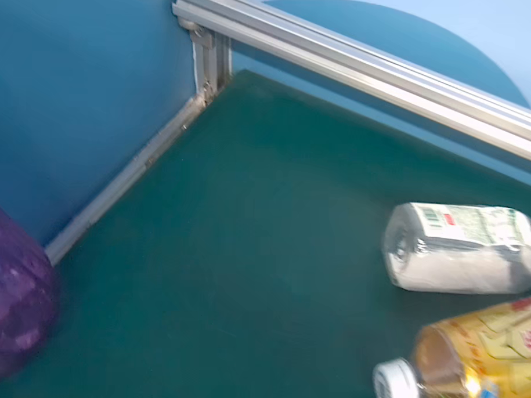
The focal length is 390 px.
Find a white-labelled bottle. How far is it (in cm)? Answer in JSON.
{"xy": [466, 248], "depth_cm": 30.2}
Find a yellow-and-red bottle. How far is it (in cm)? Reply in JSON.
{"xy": [525, 359], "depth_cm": 24.9}
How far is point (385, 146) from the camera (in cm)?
43.7
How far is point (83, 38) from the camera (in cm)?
29.9
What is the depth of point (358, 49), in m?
0.376
